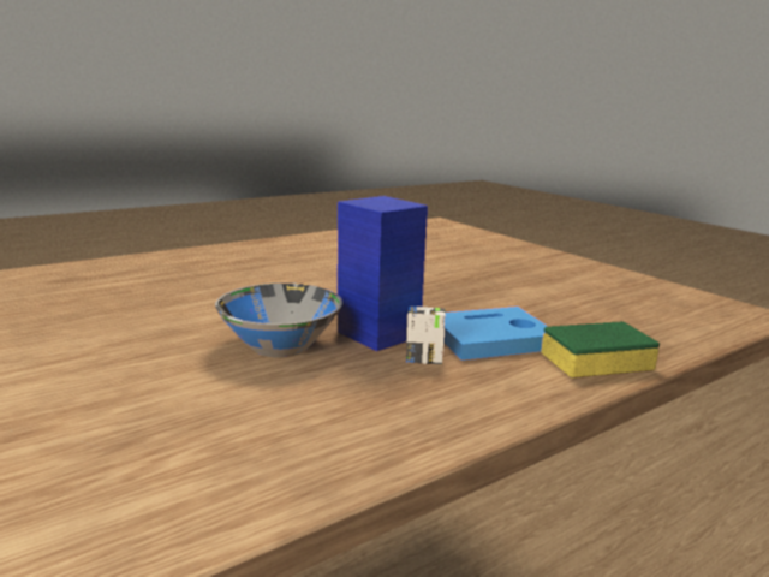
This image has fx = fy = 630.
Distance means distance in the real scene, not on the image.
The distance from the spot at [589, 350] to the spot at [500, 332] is 9.9cm.
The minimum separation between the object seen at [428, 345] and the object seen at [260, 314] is 6.9cm.
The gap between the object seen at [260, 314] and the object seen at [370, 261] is 0.6cm.
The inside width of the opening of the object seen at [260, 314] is 12.3cm.
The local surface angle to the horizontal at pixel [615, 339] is 0°.
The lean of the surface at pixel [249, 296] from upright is 29°.
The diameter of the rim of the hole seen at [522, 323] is 2.9cm.
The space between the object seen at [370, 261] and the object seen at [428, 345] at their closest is 2.5cm.
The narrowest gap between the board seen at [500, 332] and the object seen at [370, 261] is 1.9cm.
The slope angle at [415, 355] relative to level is 90°.
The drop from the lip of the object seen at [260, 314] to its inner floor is 4.7cm.
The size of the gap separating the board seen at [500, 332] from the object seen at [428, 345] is 1.7cm.
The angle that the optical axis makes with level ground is 18°.
